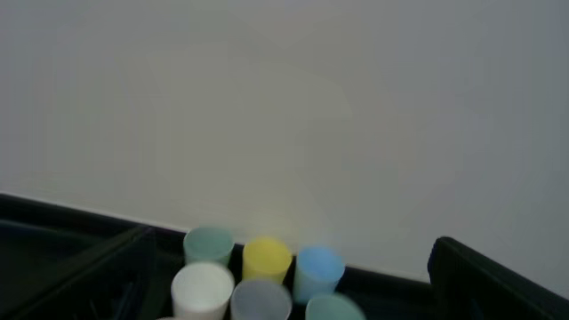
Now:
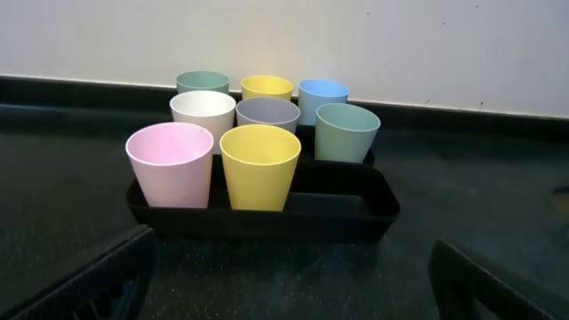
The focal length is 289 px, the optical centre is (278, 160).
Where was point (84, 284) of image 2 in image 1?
on the gripper
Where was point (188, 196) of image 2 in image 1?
out of view
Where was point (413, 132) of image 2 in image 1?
[406, 303]
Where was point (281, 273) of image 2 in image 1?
out of view
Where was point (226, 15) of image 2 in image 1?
[239, 185]
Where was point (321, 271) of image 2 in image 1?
out of view
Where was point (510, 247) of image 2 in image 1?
out of view
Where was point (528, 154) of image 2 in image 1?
out of view
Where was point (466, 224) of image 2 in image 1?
out of view
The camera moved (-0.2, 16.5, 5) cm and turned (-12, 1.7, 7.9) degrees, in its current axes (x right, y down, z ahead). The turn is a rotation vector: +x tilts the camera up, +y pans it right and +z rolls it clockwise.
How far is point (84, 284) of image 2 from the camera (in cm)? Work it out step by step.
Same point in image 1: it moves with the camera, so can't triangulate
Estimated depth ≈ 7.1 cm
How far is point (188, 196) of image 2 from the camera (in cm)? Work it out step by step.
Same point in image 1: out of view, so can't triangulate
Estimated depth ≈ 25.8 cm
